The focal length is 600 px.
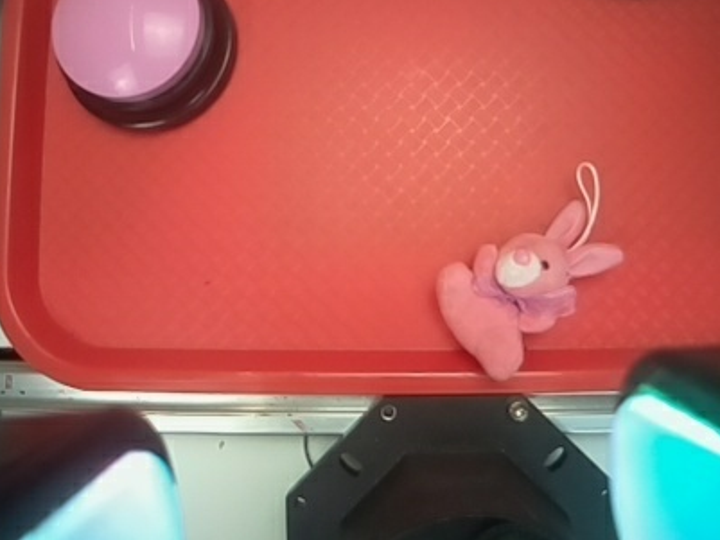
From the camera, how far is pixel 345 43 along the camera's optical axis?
290 millimetres

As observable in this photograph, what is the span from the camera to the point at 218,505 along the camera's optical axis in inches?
11.50

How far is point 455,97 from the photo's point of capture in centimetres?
28.8

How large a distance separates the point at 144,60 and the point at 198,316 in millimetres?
121

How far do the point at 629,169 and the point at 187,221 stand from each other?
8.65 inches

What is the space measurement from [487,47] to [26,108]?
0.230 meters

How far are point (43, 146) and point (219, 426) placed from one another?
0.537 ft

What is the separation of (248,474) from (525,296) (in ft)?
0.513

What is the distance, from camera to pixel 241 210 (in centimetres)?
29.2

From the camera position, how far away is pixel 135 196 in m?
0.294

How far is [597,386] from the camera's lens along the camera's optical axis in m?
0.274

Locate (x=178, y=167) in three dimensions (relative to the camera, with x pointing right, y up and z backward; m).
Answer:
(-0.089, 0.050, -0.293)

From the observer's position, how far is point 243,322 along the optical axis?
29.1cm

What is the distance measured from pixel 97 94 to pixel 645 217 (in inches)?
10.51

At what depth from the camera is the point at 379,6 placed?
0.951ft

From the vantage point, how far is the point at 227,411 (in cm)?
29.2

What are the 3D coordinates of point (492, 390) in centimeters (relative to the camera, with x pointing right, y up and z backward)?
(6.2, -5.6, -27.6)

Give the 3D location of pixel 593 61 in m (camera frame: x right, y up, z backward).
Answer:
(0.117, 0.105, -0.285)
